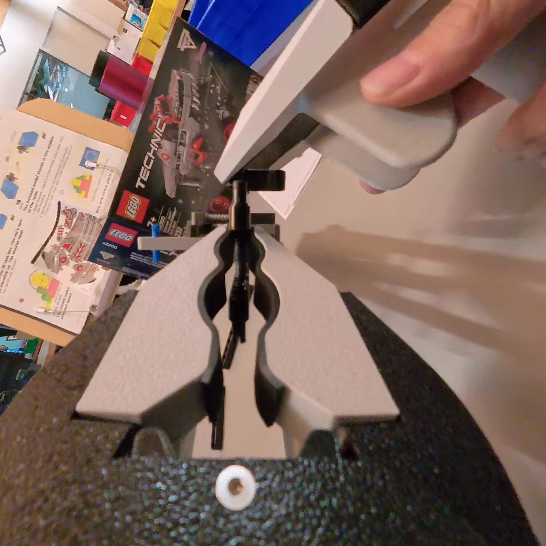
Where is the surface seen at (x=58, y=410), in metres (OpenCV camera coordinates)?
(-0.043, 0.027, 0.061)

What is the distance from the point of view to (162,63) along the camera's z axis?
1.208ft

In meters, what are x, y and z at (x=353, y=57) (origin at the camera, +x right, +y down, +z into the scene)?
(0.025, -0.070, 0.106)

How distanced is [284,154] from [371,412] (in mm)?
115

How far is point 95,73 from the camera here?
1.596ft

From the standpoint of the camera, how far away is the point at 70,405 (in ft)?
0.20

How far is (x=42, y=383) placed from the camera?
2.56 inches

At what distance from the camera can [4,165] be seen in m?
0.44

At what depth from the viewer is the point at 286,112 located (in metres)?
0.11

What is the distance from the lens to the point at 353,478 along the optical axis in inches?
2.12

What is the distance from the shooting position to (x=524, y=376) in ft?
0.48

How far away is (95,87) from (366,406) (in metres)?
0.63

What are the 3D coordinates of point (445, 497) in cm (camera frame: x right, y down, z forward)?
(2.7, 3.6, 5.7)

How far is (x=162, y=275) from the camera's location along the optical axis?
99 mm
